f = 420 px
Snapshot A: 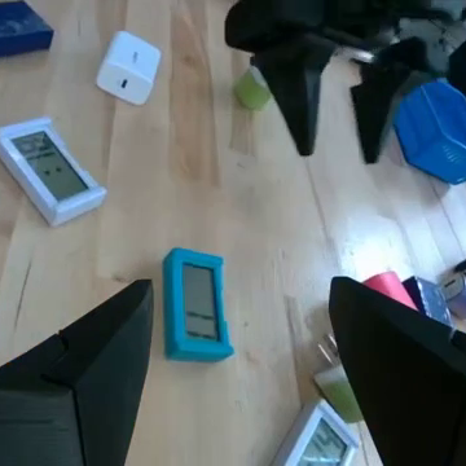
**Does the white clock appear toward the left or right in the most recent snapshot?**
left

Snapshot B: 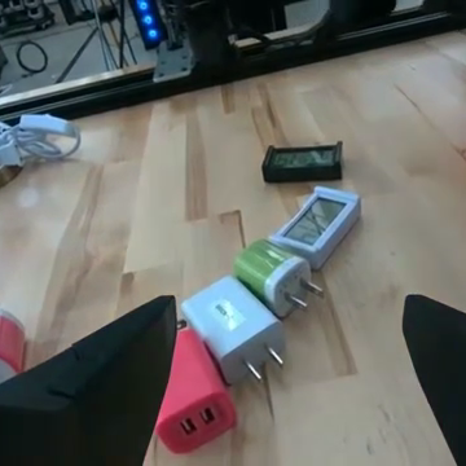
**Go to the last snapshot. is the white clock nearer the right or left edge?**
right

